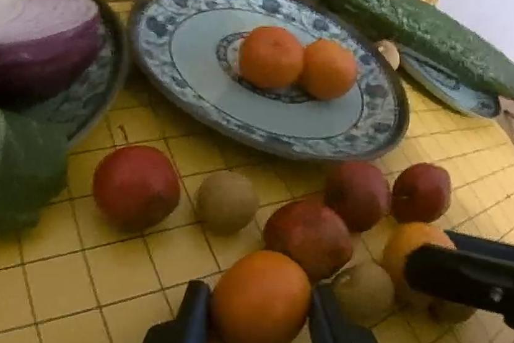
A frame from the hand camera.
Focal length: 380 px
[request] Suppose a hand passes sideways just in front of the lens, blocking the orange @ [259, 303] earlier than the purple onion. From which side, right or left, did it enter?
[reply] Right.
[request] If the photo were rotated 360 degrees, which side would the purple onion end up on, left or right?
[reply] Left.
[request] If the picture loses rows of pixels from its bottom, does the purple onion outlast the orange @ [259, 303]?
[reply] Yes.
